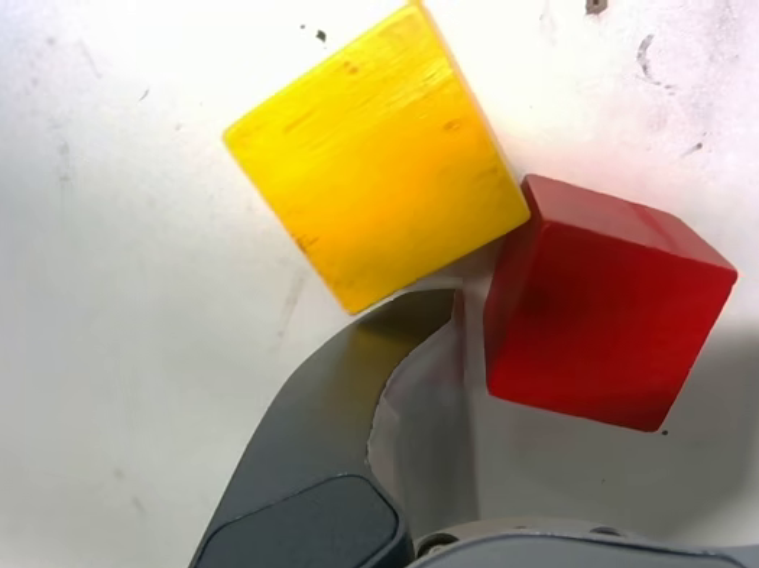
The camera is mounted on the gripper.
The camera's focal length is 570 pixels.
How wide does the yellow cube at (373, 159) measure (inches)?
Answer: Best guess: 1.6 in.
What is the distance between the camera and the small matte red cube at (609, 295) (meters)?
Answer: It's roughly 0.109 m from the lens.
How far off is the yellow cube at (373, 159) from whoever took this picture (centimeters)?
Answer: 9.7 cm from the camera.
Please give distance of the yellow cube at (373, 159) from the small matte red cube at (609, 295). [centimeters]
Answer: Around 5.0 cm.
